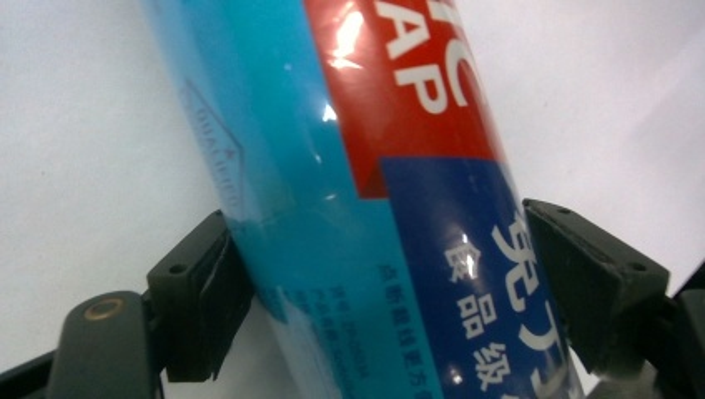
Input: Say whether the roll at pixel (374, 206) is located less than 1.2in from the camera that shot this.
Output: no
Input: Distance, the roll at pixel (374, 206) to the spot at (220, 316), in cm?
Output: 4.0
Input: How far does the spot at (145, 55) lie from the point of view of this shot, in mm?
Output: 93
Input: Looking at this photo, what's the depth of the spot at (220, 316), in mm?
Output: 71
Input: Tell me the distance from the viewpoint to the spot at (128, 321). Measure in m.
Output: 0.058
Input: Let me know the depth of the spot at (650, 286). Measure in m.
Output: 0.063
